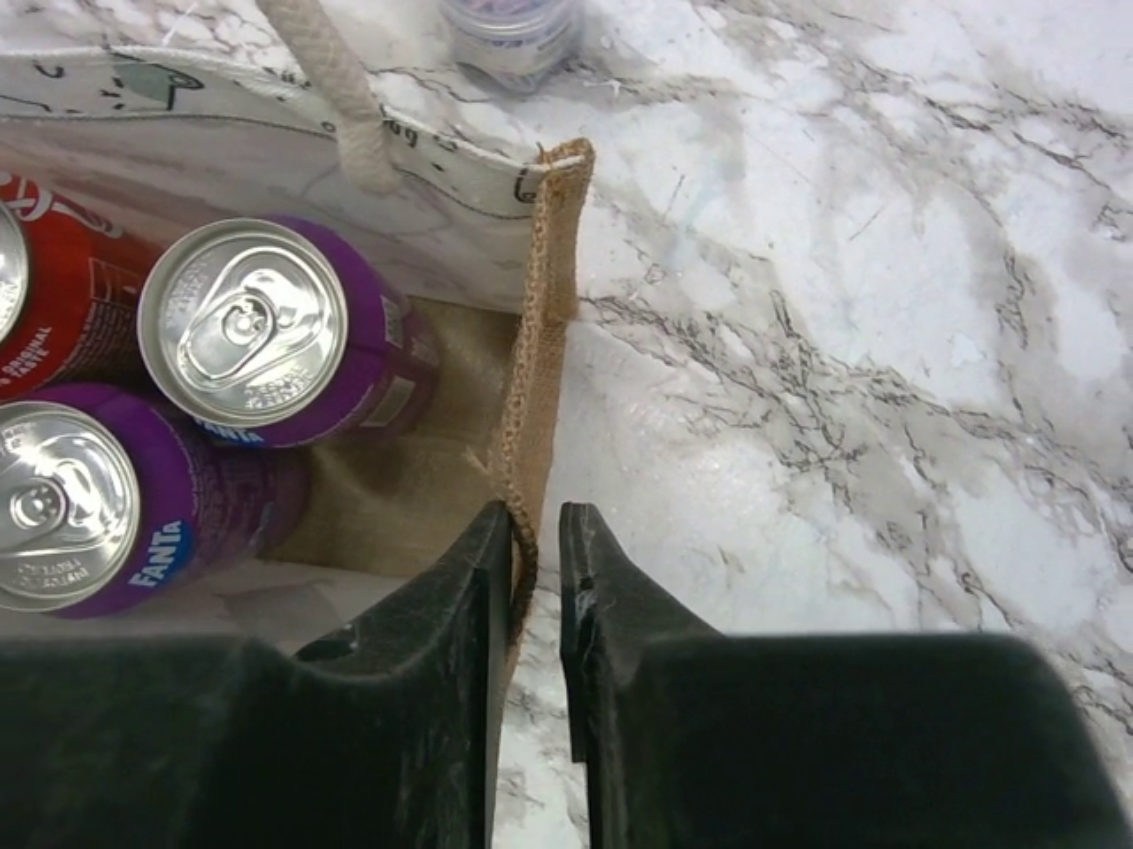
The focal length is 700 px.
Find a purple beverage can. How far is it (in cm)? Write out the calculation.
Pixel: (273, 335)
Edges: (283, 218), (292, 444)
Apparent size = √((292 - 283)² + (444 - 218)²) = 226 px
Actual size ≈ 6.0 cm
Depth = focal length · actual size / apparent size = 700 · 6.0 / 226 = 18.6 cm
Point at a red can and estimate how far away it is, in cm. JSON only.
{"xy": [73, 273], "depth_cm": 18.6}
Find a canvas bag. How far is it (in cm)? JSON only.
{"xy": [167, 140], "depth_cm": 17.6}
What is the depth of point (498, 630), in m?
0.11
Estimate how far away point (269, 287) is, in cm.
18.0
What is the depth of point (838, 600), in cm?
29.6
